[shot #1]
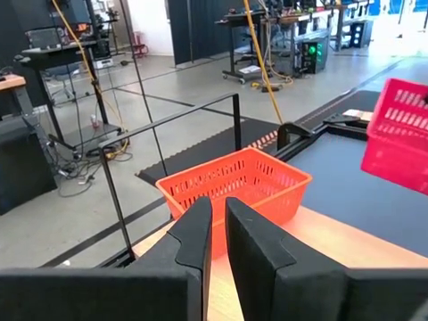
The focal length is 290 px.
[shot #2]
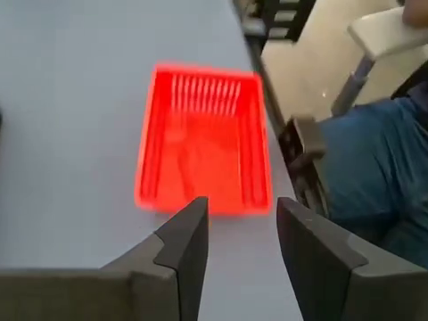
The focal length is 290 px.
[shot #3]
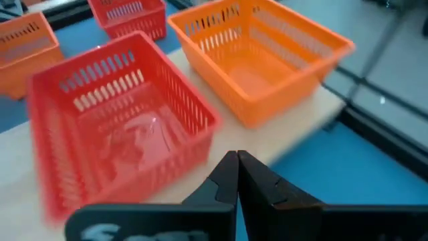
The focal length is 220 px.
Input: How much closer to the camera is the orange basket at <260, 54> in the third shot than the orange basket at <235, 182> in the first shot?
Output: 0.5 ft
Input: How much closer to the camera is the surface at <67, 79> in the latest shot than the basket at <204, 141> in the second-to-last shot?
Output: 0.4 ft
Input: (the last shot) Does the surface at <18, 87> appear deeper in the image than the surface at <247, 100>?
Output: Yep
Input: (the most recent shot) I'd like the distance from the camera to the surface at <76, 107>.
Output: 0.7 ft
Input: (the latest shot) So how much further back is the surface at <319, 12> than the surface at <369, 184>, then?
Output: 5.8 ft
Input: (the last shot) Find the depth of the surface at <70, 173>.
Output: 0.5 ft
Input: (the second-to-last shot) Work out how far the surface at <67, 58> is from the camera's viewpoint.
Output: 1.2 ft
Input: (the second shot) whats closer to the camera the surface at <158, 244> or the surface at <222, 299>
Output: The surface at <158, 244>
